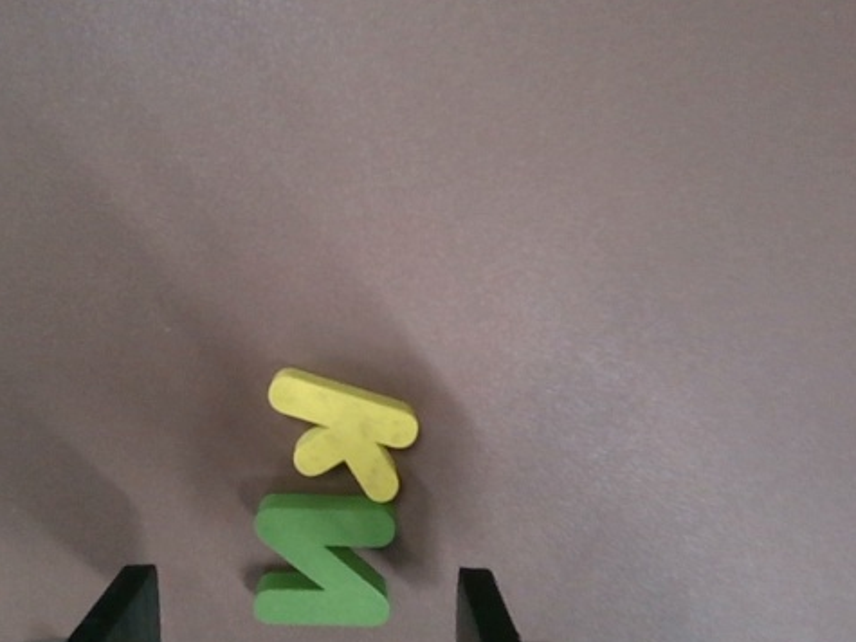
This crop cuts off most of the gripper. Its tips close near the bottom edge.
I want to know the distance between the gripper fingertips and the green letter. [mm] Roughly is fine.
12 millimetres
